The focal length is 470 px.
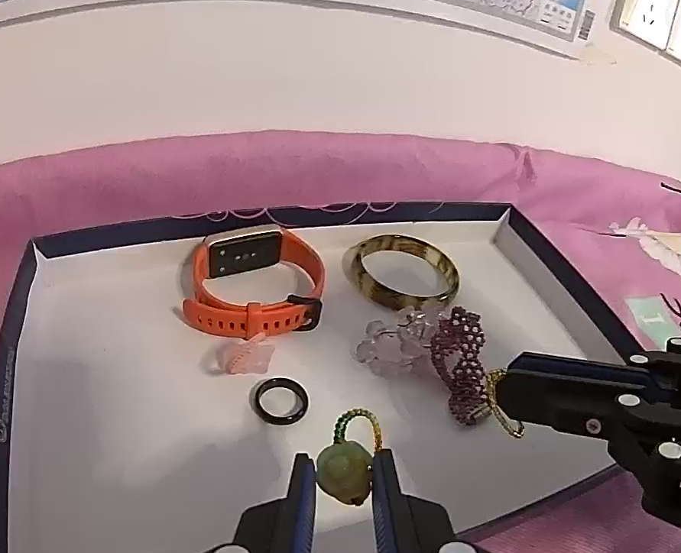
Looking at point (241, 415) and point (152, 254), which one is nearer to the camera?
point (241, 415)

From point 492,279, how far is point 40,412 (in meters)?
0.259

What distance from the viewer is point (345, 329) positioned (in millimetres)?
228

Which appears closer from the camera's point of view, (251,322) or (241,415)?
(241,415)

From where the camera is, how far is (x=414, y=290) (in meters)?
0.261

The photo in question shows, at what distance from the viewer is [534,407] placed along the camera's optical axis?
14.4 cm

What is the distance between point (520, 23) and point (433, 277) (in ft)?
0.741

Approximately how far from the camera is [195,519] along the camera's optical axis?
143mm

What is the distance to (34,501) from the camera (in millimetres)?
130

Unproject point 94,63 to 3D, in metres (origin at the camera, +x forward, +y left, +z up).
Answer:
(0.240, 0.149, 0.137)

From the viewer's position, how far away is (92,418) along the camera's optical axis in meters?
0.165

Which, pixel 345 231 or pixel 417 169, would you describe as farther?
pixel 417 169

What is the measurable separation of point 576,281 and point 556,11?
0.766ft

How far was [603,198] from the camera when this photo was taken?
43.4 centimetres

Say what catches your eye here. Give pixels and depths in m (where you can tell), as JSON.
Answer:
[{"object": "green jade pendant", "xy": [342, 473], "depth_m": 0.118}, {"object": "black ring", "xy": [281, 402]}, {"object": "amber bangle", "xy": [405, 273]}, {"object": "orange watch", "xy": [252, 288], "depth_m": 0.241}]

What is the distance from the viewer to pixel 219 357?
0.652ft

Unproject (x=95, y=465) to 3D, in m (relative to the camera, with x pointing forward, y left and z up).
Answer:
(0.149, 0.094, -0.068)

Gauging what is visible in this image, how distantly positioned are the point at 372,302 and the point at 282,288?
0.048 meters
